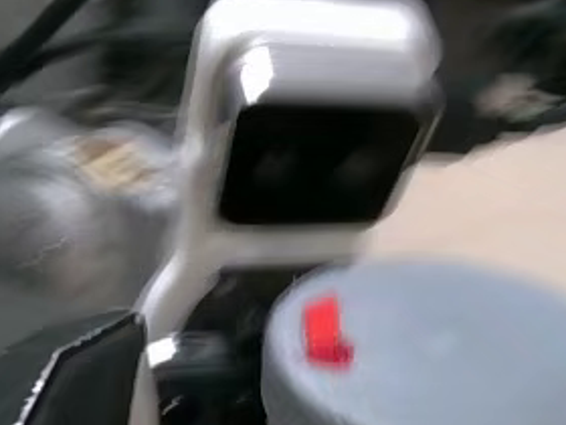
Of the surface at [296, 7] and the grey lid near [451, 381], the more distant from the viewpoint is the surface at [296, 7].
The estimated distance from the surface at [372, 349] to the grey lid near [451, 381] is 0.4 inches.
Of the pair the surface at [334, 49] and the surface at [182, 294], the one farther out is the surface at [182, 294].
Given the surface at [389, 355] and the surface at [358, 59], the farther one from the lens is the surface at [358, 59].
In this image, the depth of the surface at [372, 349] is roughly 4.0 inches.
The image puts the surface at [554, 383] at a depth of 3.7 inches.
